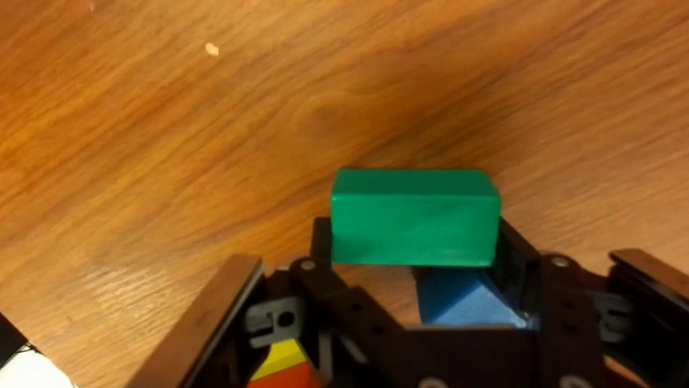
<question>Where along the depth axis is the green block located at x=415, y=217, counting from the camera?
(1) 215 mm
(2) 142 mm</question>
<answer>2</answer>
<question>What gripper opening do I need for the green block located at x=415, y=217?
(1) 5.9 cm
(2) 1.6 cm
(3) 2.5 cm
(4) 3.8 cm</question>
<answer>4</answer>
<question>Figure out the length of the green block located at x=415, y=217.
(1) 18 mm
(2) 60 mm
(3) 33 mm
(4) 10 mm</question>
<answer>2</answer>
